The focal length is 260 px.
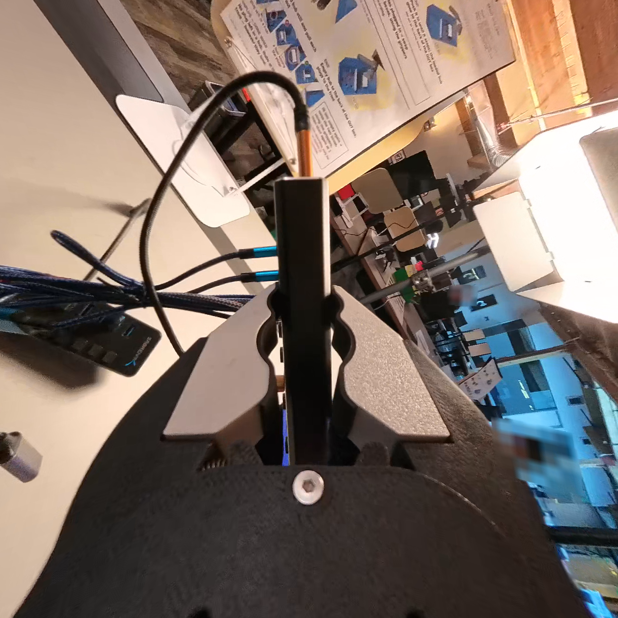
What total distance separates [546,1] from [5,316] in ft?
20.22

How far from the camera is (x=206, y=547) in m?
0.04

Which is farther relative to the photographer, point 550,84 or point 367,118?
point 550,84

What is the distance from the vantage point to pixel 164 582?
39mm

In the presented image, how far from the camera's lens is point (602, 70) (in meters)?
2.80

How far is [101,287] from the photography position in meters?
0.15

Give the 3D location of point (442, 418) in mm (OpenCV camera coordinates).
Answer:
(35, 29, 69)

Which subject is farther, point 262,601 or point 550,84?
point 550,84

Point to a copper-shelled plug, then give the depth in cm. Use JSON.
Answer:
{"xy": [304, 150], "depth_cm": 11.0}

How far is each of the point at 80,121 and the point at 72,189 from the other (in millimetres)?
113

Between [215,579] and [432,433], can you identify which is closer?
[215,579]

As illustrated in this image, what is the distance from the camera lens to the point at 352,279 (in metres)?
3.57

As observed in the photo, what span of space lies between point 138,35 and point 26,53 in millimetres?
269

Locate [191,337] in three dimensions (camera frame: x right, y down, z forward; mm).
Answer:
(-159, 39, 352)

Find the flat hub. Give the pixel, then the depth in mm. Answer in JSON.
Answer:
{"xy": [83, 341], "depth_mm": 219}

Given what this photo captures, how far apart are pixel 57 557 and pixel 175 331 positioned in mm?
320

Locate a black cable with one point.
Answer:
[150, 217]

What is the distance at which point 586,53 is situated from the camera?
2.78m

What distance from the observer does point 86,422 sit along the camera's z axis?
236 mm

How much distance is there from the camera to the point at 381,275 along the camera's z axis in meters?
1.92
